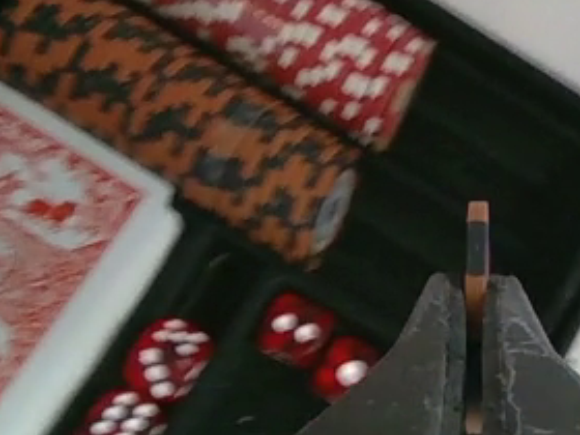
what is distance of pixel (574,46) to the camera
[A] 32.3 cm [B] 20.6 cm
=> [A] 32.3 cm
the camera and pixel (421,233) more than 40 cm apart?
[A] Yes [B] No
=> [B] No
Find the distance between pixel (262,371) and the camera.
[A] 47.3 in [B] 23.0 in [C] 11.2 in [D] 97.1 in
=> [C] 11.2 in
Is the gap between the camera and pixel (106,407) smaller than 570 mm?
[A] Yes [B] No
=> [A] Yes
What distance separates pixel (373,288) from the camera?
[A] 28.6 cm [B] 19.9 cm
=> [A] 28.6 cm
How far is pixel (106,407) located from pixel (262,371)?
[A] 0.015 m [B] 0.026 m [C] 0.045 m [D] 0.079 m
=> [C] 0.045 m
